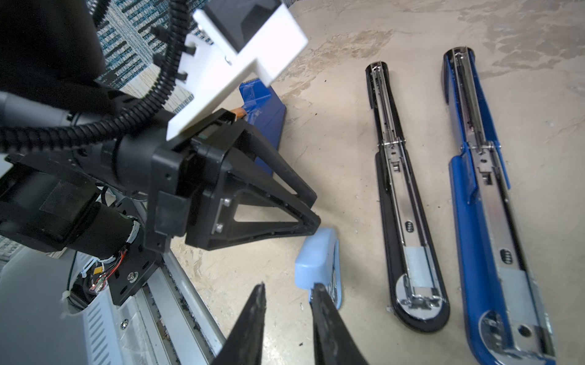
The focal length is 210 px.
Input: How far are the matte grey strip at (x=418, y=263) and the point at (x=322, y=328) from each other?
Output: Approximately 10.3 cm
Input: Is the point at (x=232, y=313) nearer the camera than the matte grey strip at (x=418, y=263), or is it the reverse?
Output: The matte grey strip at (x=418, y=263)
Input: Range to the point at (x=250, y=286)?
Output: Approximately 21.0 cm
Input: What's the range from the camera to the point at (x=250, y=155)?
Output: Approximately 16.7 cm
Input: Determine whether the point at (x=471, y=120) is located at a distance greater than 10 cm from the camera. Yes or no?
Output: Yes
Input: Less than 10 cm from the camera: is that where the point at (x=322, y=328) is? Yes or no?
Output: Yes
